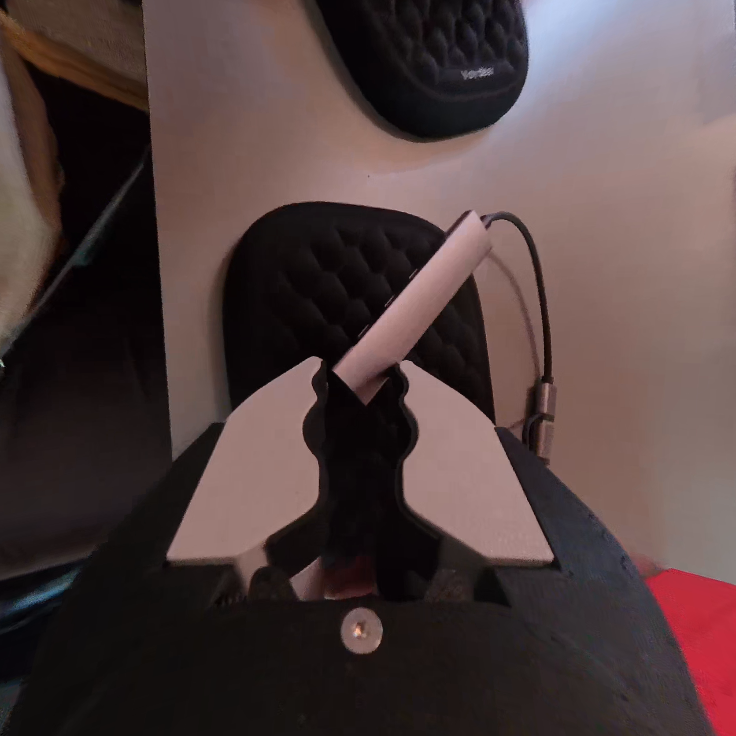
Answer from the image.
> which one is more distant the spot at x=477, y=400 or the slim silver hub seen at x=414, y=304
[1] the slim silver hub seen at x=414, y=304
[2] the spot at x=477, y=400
[2] the spot at x=477, y=400
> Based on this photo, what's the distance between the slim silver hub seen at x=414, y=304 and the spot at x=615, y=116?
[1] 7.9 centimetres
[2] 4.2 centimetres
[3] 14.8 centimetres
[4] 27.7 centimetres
[4] 27.7 centimetres
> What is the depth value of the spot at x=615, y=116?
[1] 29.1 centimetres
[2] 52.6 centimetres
[1] 29.1 centimetres
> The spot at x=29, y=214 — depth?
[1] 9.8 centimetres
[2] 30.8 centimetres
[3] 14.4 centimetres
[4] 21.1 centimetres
[3] 14.4 centimetres
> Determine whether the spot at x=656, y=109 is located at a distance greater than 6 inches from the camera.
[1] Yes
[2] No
[1] Yes
